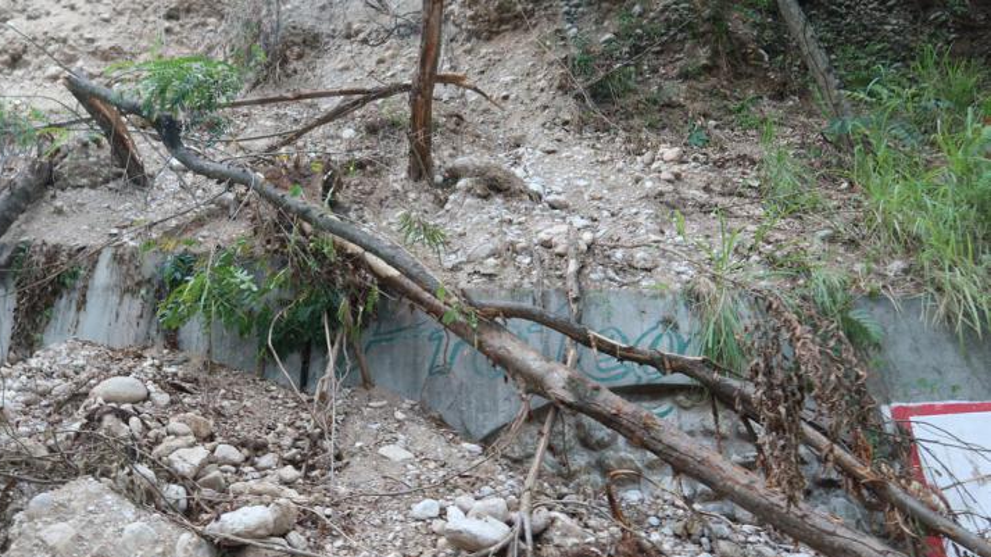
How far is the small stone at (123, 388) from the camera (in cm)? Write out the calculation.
Opposite edges: (91, 391), (148, 391)
Physical span ≈ 21.2 cm
Span in the image = 148 − 91 = 57 px
Focal length ≈ 880 px
Depth = focal length × physical span ÷ span in the image = 880 × 21.2 ÷ 57 = 327.3 cm
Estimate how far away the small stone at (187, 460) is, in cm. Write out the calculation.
Opposite edges: (202, 446), (177, 475)
Physical span ≈ 12.8 cm
Span in the image = √((202 − 177)² + (475 − 446)²) = 38 px
Depth = focal length × physical span ÷ span in the image = 880 × 12.8 ÷ 38 = 296.4 cm
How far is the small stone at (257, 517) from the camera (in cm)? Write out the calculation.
Opposite edges: (205, 528), (297, 515)
Physical span ≈ 27.6 cm
Span in the image = √((297 − 205)² + (528 − 515)²) = 93 px
Depth = focal length × physical span ÷ span in the image = 880 × 27.6 ÷ 93 = 261.2 cm
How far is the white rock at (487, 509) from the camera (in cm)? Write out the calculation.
Opposite edges: (467, 511), (509, 517)
Physical span ≈ 13.5 cm
Span in the image = √((509 − 467)² + (517 − 511)²) = 42 px
Depth = focal length × physical span ÷ span in the image = 880 × 13.5 ÷ 42 = 282.9 cm
